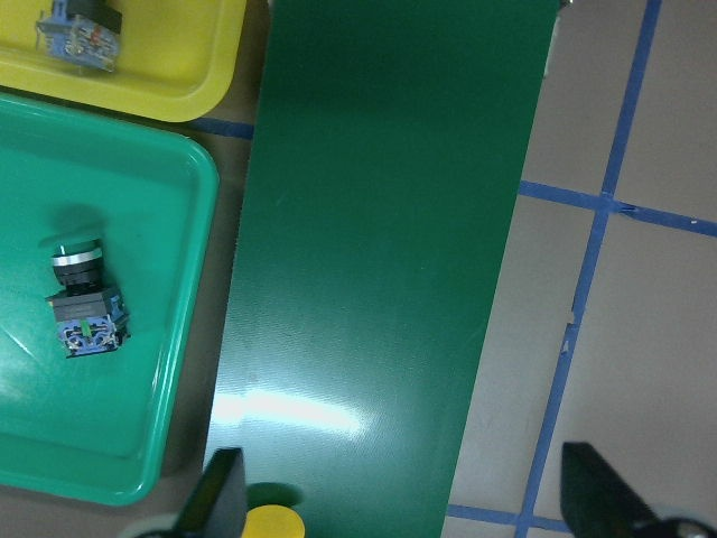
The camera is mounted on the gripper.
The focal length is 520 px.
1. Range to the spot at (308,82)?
The spot at (308,82) sits about 28.1 cm away.
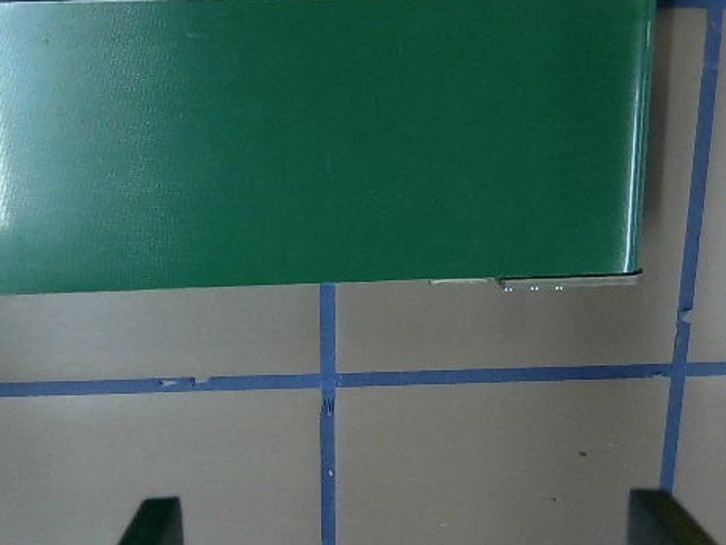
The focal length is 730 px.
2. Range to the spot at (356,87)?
The spot at (356,87) sits about 37.4 cm away.
